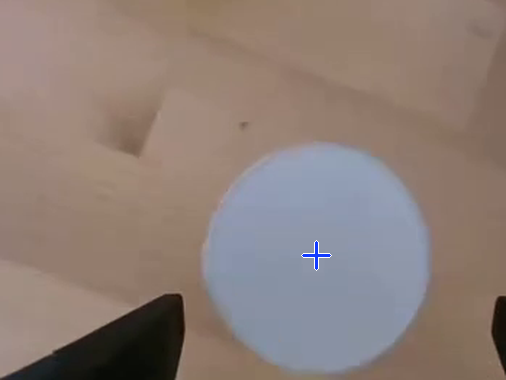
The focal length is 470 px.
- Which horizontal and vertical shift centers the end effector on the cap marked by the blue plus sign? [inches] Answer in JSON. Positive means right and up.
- {"right_in": -0.3, "up_in": 0.8}
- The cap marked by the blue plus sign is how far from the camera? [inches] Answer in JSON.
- {"value_in": 3.5}
